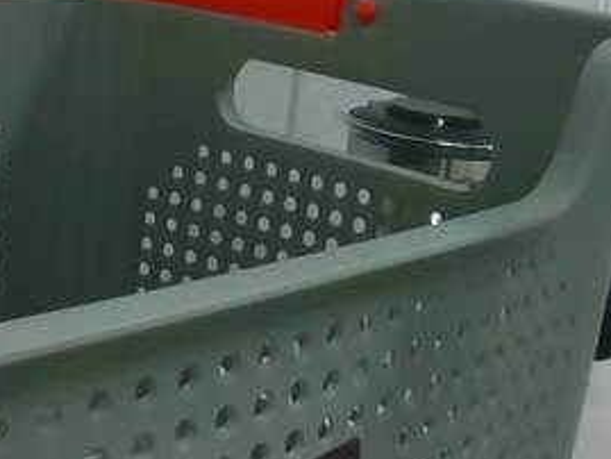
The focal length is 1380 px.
> For this image, determine the depth of the spot at (5,251). In meters, please. Round it.
Its depth is about 0.52 metres.
> what's the real distance the spot at (321,294) to the spot at (394,412)
In meters, please. Round it.
Close to 0.05 metres.
> Range to the spot at (555,67) (meters)? Round it.
The camera is 0.41 metres from the spot at (555,67).
> What's the depth to the spot at (409,387) (meters)? Round it.
Estimated at 0.30 metres.
> Using depth, how far is the spot at (5,251) from the spot at (182,335) (meters)? Round it.
Close to 0.30 metres.
